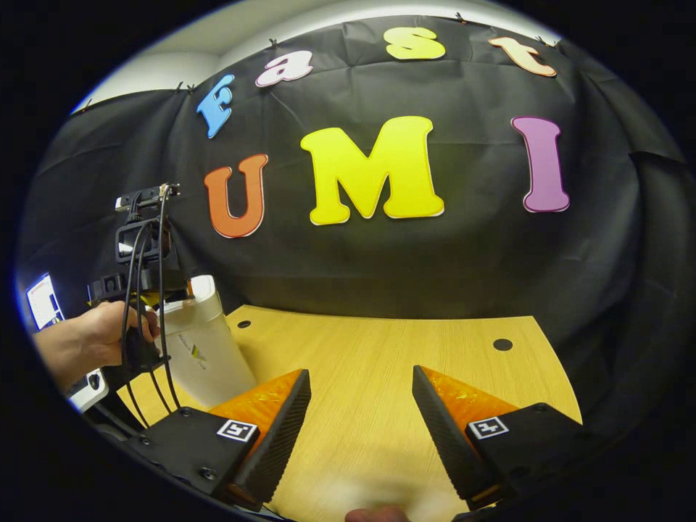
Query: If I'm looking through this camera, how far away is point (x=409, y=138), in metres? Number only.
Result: 0.492
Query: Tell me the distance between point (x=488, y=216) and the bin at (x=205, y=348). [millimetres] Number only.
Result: 692
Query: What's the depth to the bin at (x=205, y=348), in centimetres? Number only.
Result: 32.9
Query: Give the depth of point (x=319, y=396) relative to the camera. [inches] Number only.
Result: 16.2
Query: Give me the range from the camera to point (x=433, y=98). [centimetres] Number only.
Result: 45.1
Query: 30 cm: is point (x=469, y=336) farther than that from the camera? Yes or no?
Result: yes
